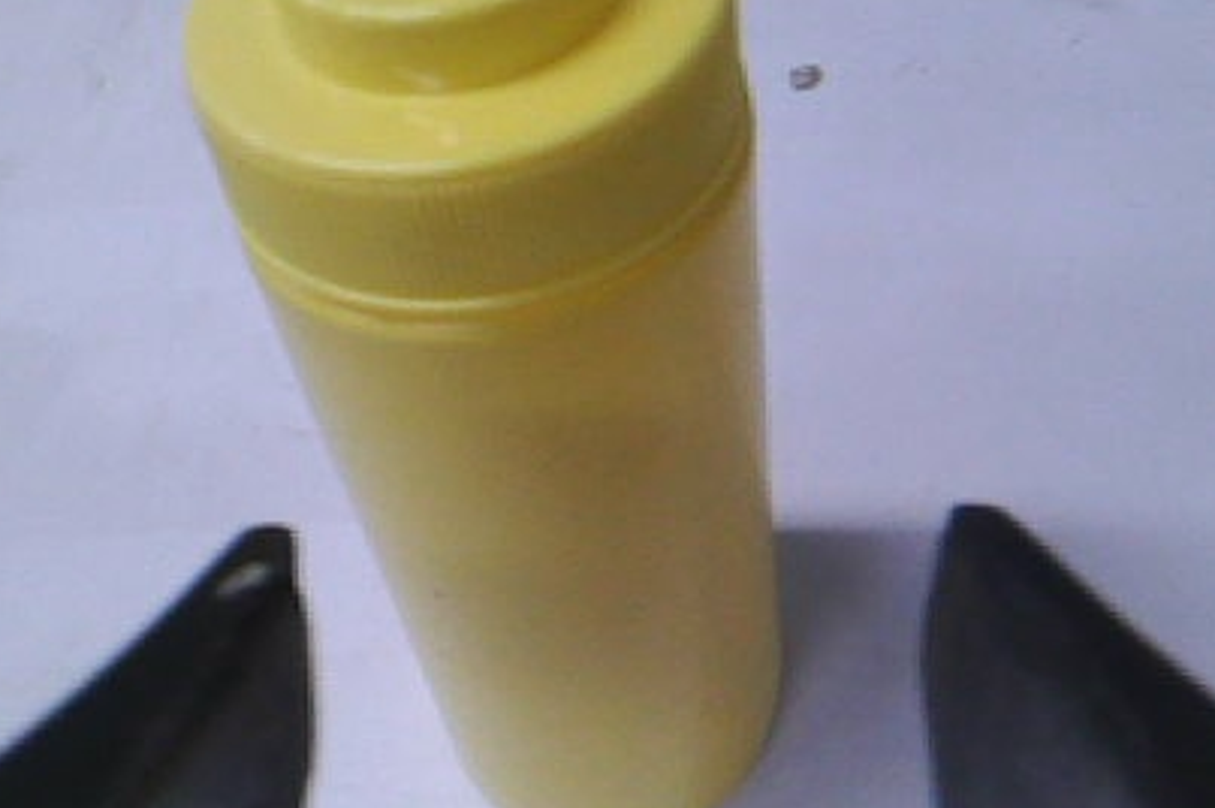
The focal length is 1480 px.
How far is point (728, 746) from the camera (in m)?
0.25
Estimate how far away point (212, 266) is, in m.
0.36
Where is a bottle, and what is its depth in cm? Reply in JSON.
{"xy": [462, 52], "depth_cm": 14.7}
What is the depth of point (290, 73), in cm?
15.4
